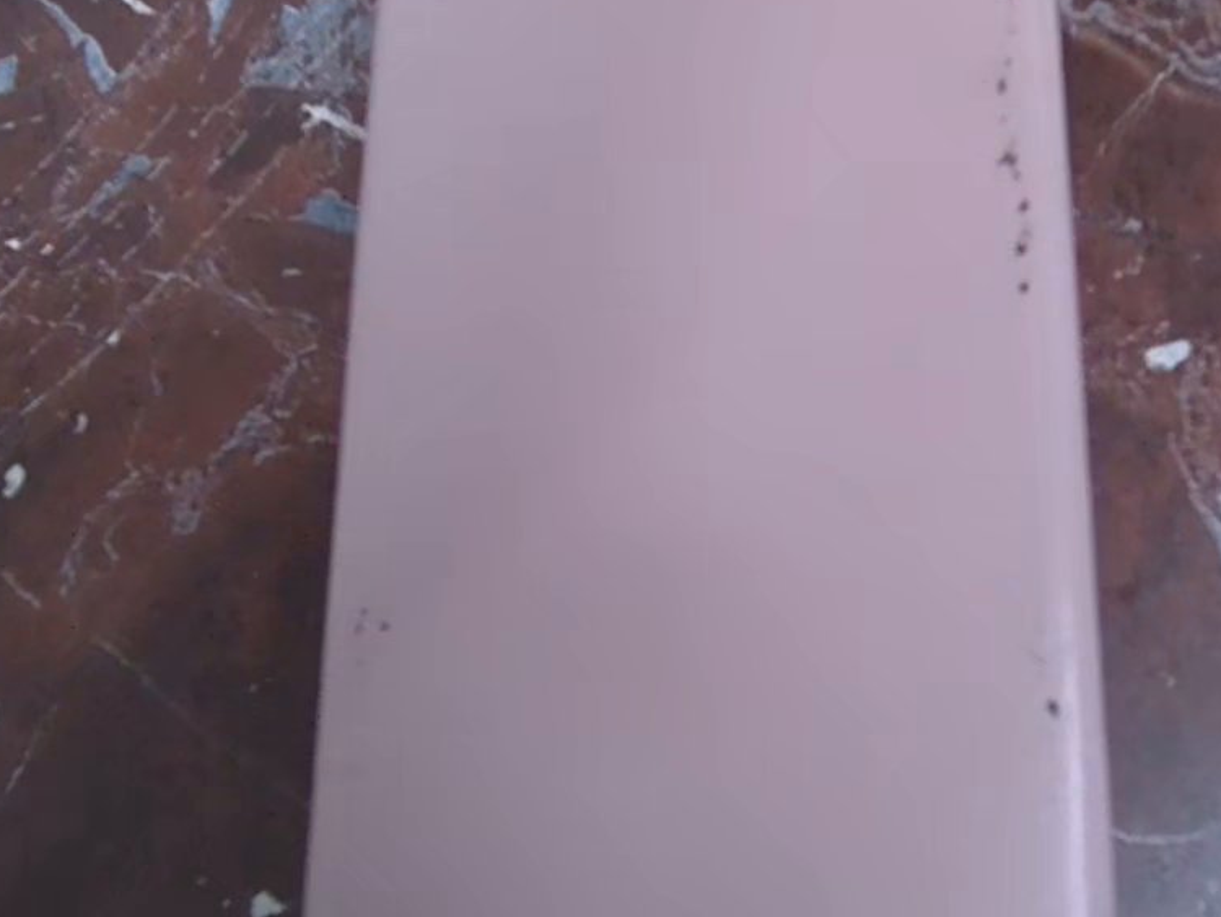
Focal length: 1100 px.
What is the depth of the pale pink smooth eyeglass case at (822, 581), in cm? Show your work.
True span ≈ 6.4 cm
Edge pixels: (332, 581), (1091, 581)
Apparent span = 1091 - 332 = 759 px
Depth = focal length * true span / apparent span = 1100 * 6.4 / 759 = 9.3 cm
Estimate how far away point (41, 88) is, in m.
0.148
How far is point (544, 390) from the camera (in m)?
0.098
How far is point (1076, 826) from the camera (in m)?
0.085
